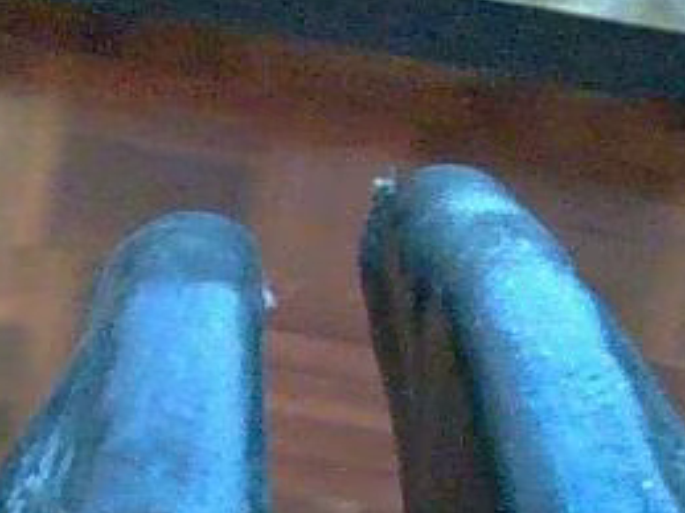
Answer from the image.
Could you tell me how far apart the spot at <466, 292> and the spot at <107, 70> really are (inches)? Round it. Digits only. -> 26
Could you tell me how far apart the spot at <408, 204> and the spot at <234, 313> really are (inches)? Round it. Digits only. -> 1
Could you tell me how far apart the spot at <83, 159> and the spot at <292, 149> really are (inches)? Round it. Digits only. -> 5
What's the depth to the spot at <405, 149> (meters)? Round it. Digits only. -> 0.72
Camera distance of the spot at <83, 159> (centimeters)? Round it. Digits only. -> 70
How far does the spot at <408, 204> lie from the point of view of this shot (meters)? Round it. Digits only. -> 0.09
